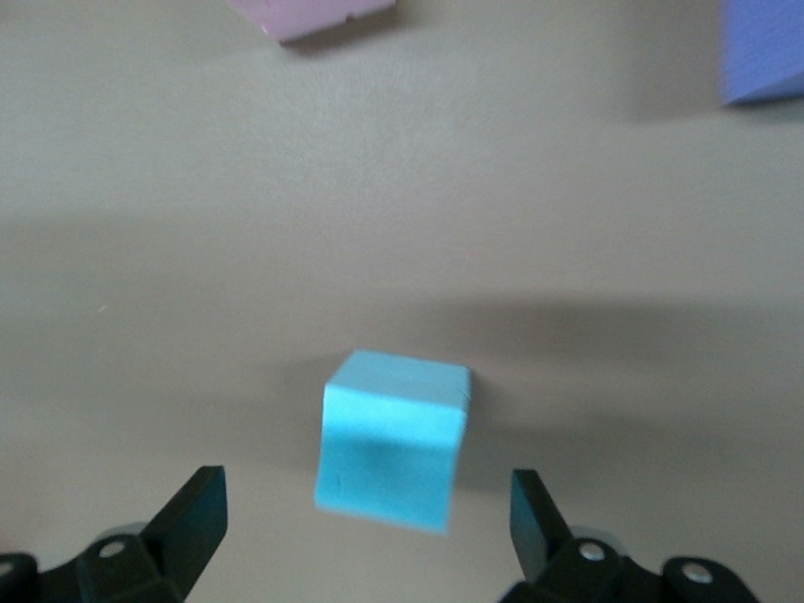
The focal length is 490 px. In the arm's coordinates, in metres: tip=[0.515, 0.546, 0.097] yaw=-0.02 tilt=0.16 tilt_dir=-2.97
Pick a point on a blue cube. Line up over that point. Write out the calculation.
Blue cube: at (395, 408)
Going straight down, the gripper lands at: (396, 427)
Offset right in the image ≈ 0.000 m
Offset up in the image ≈ 0.009 m
Image right, in the arm's axes = (cos(yaw), sin(yaw)) = (cos(-0.02), sin(-0.02)) = (1.000, -0.020)
Image up, in the arm's axes = (-sin(yaw), cos(yaw)) = (0.020, 1.000)
Move = offset right × image right + offset up × image up = 0.000 × (1.000, -0.020) + 0.009 × (0.020, 1.000) = (0.000, 0.009) m
Target = tip + move = (0.515, 0.546) + (0.000, 0.009) = (0.515, 0.555) m
Length of the move = √(0.000² + 0.009²) = 0.009 m
Lined up to begin with (within 0.02 m)? 0.009 < 0.02, so yes
